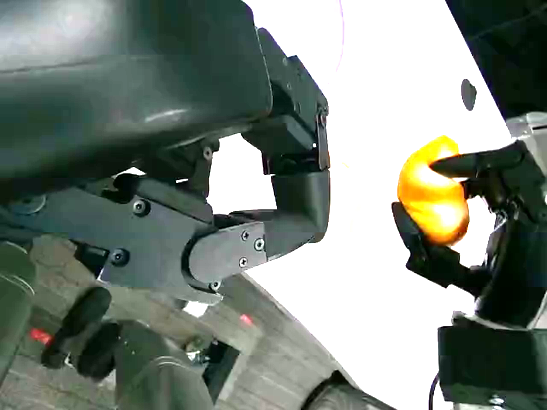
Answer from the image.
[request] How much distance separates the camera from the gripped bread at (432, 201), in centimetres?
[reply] Roughly 26.3 centimeters.
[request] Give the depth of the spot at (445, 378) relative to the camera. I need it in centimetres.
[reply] Roughly 21.8 centimeters.
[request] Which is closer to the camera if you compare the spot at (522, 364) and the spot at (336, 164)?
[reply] The spot at (522, 364).
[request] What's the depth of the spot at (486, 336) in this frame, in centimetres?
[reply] Roughly 21.7 centimeters.
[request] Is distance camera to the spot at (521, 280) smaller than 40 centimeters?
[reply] Yes.
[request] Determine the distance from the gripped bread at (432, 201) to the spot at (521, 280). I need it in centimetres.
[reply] Roughly 8.0 centimeters.
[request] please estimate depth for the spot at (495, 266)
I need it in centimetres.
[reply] Roughly 24.1 centimeters.
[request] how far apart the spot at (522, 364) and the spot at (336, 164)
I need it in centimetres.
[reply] Roughly 22.8 centimeters.
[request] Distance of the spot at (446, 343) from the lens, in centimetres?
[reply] Roughly 22.5 centimeters.
